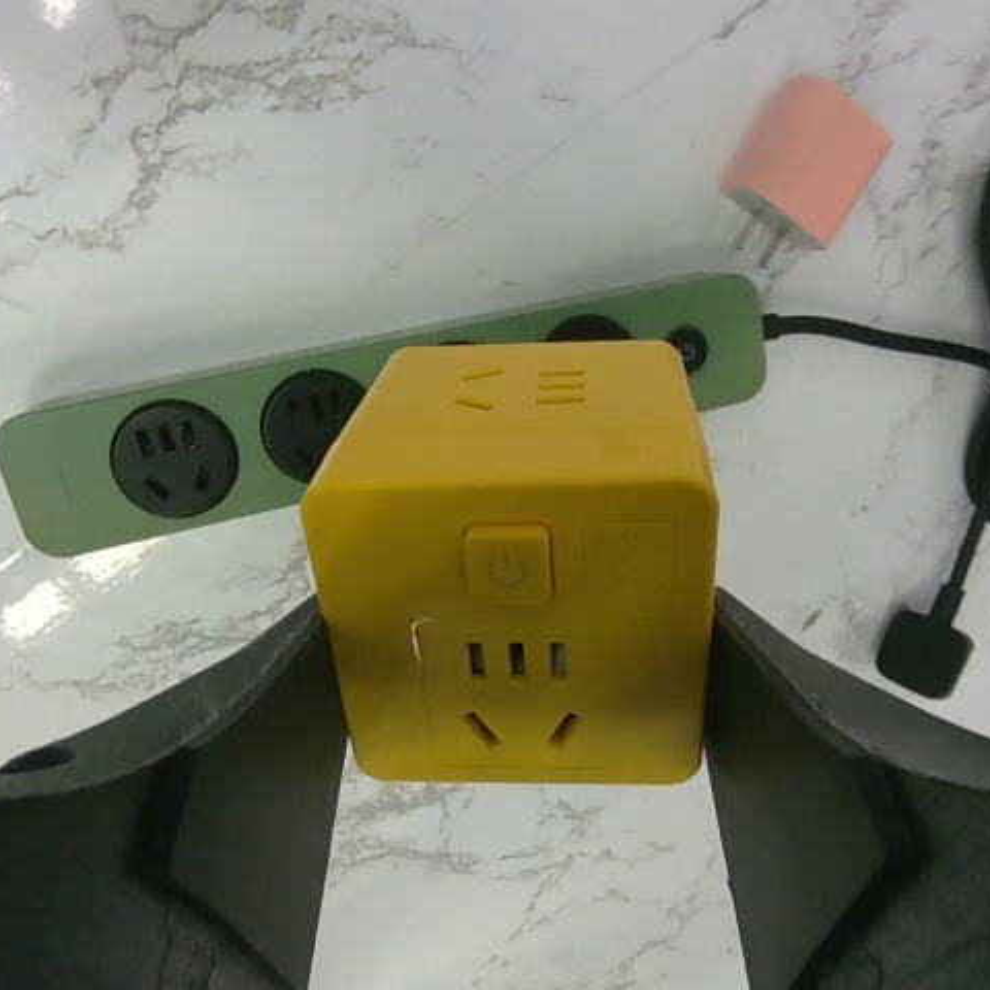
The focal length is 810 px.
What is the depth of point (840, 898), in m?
0.078
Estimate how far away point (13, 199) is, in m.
0.237
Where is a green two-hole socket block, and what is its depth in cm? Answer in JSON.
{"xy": [54, 448], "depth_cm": 23.7}
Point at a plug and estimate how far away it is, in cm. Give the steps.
Position in the image: (807, 159)
Endpoints: (742, 141), (850, 206)
Span in the image = √((850 − 742)² + (206 − 141)²) = 126 px
Actual span ≈ 4.4 cm
Depth = focal length × actual span / span in the image = 810 × 4.4 / 126 = 28.3 cm
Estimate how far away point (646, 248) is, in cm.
29.4
